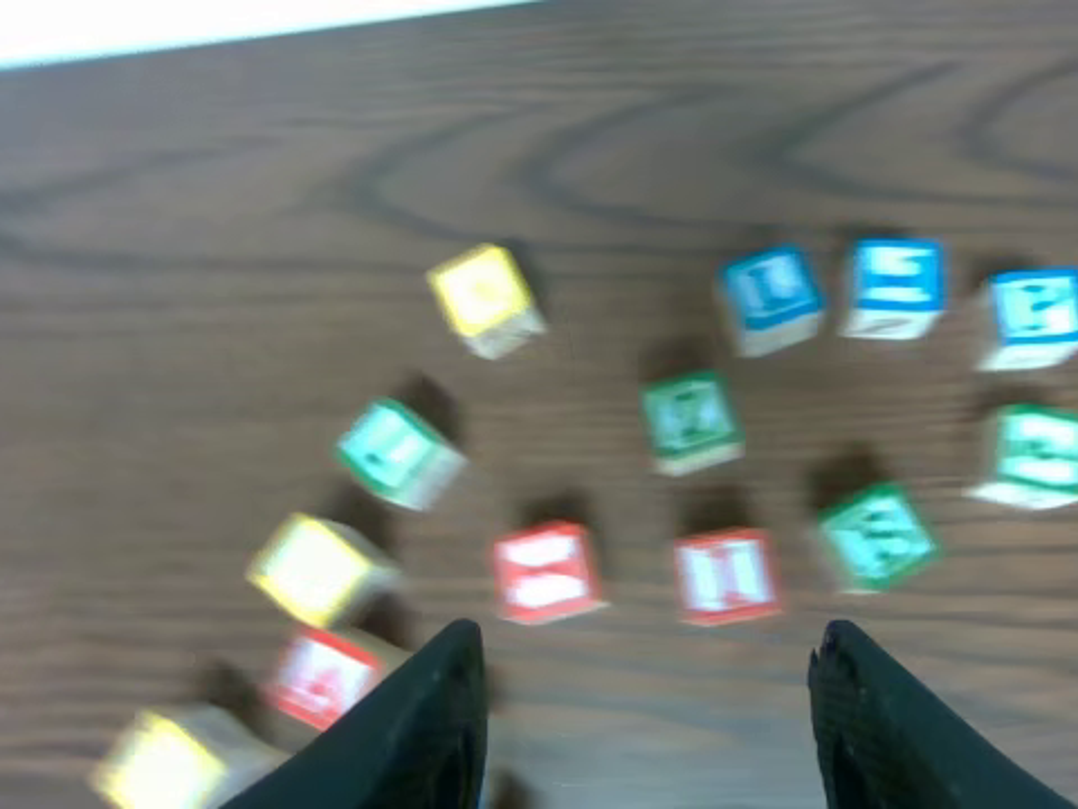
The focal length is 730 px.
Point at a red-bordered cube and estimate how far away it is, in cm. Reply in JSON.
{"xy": [544, 569], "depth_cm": 26.2}
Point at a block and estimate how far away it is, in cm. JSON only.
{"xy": [481, 288], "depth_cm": 29.2}
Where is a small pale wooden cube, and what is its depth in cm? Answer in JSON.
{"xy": [320, 569], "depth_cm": 26.8}
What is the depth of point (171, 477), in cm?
31.4
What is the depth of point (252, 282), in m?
0.337
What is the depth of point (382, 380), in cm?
31.8
